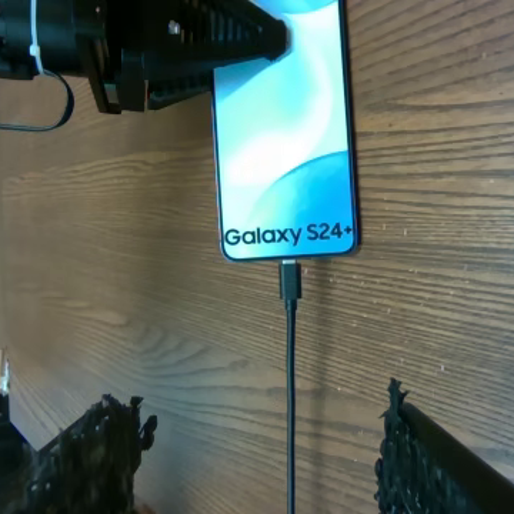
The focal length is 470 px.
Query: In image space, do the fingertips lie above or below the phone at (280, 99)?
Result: Below.
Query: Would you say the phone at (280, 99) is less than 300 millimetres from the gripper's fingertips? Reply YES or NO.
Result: YES.
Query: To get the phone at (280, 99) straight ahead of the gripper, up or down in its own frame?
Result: Up.
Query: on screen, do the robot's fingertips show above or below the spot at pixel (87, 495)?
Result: Above.
